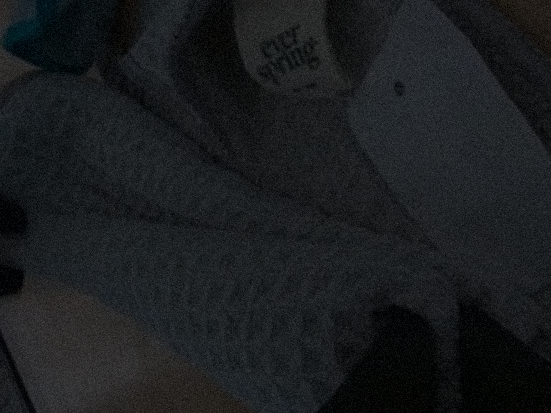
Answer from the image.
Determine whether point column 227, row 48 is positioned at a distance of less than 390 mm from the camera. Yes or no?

yes

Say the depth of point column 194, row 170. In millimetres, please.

Somewhere near 167 mm.

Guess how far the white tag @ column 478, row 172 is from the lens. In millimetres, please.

About 100 mm.

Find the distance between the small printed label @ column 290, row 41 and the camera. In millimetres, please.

Roughly 128 mm from the viewpoint.

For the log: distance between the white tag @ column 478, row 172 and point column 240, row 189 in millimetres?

Roughly 71 mm in a straight line.

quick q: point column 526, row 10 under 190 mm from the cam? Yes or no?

yes

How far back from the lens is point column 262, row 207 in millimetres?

Somewhere near 148 mm.

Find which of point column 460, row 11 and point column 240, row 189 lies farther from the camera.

Probably point column 240, row 189.

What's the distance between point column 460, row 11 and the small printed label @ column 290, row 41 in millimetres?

~40 mm

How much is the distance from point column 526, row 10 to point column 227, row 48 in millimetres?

87 mm or so.

